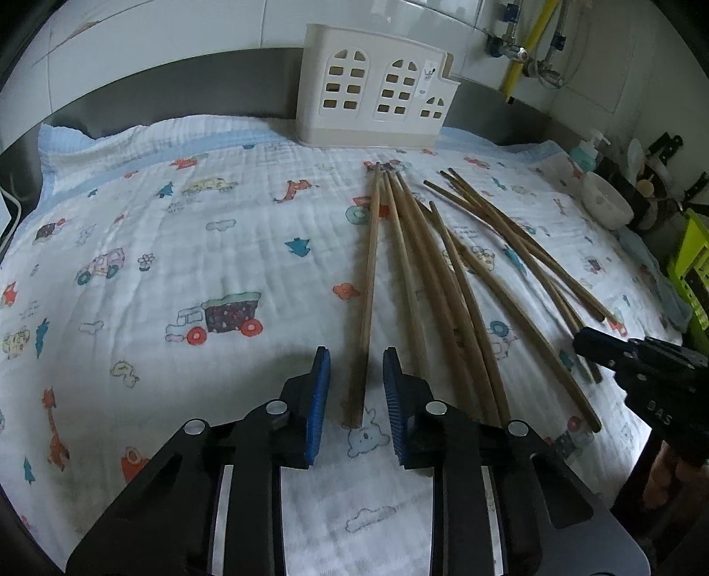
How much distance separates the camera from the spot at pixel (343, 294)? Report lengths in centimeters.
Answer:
15.4 centimeters
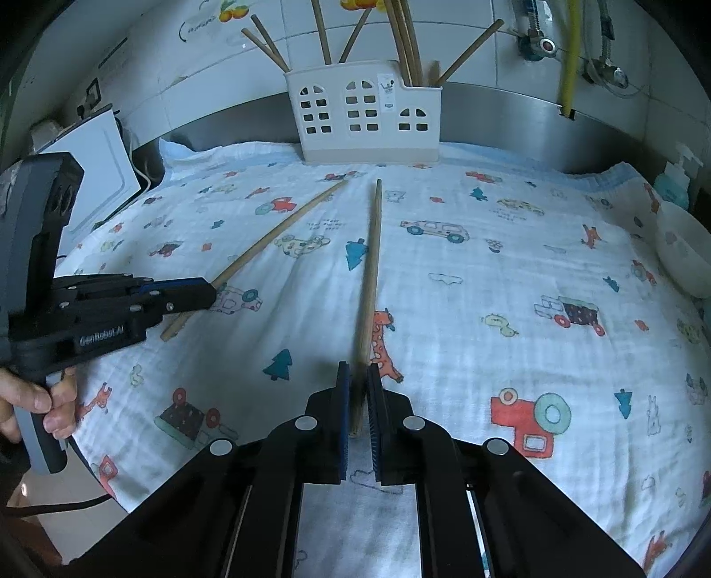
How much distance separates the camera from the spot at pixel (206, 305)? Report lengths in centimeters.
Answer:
17.2 centimeters
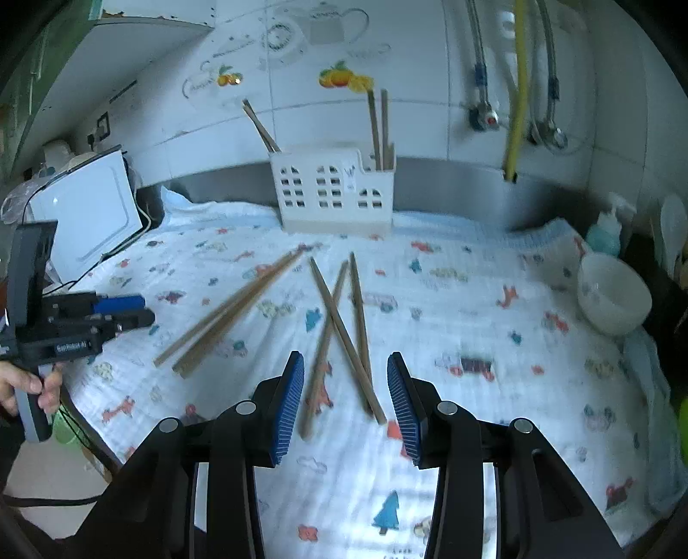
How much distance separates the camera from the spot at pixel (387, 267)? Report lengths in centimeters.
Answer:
34.2 centimeters
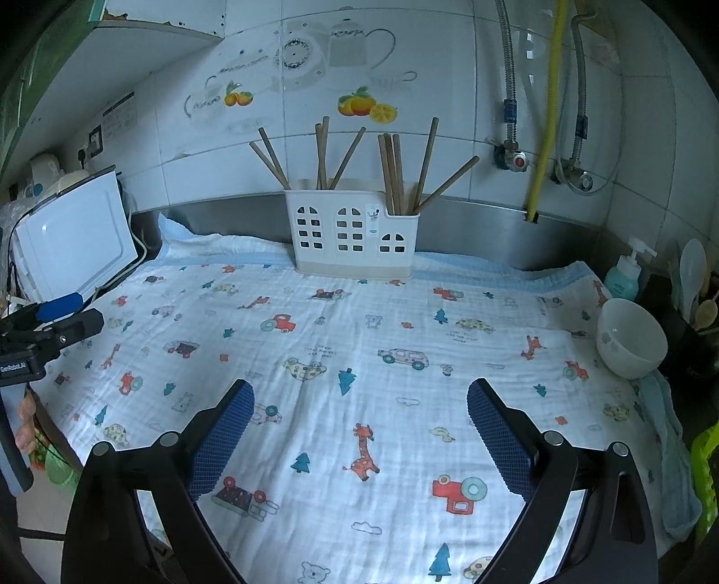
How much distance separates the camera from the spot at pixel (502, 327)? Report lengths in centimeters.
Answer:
33.0 centimeters
